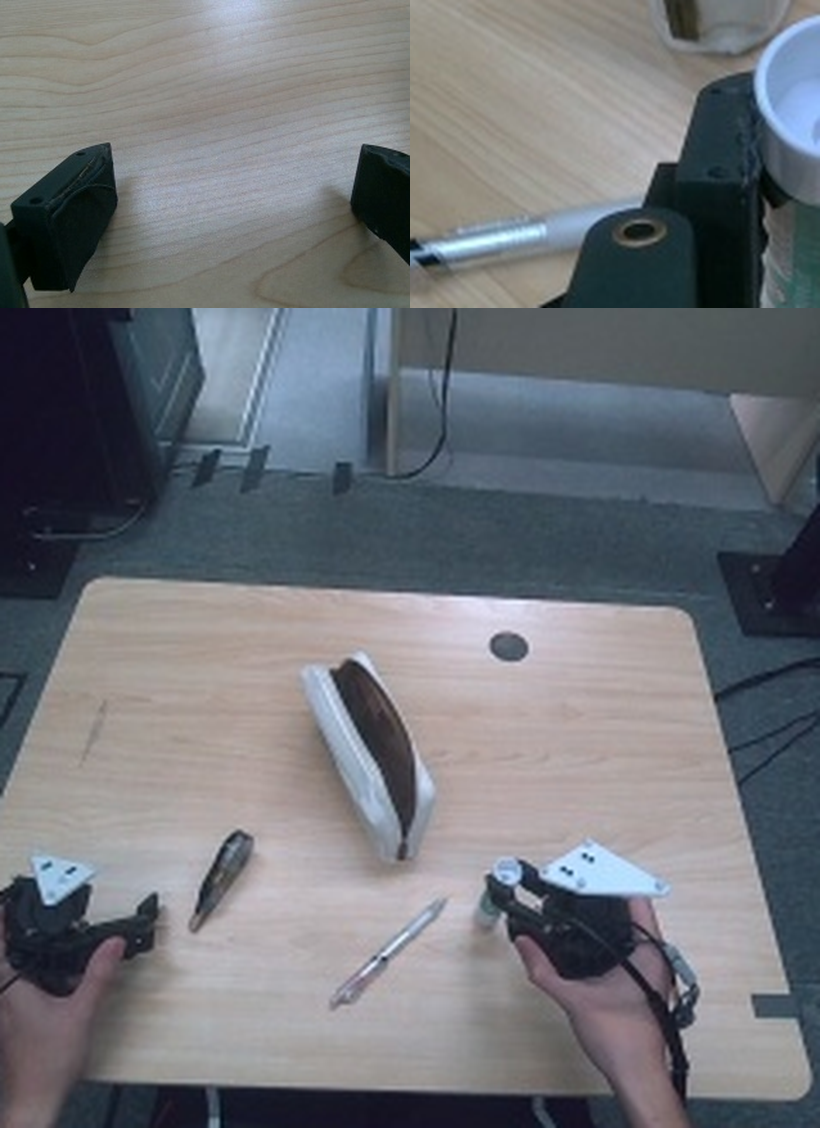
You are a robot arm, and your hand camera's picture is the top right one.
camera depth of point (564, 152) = 22.5 cm
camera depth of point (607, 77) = 23.8 cm
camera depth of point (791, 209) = 9.4 cm
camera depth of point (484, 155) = 23.4 cm
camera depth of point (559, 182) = 22.0 cm
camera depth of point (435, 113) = 24.9 cm
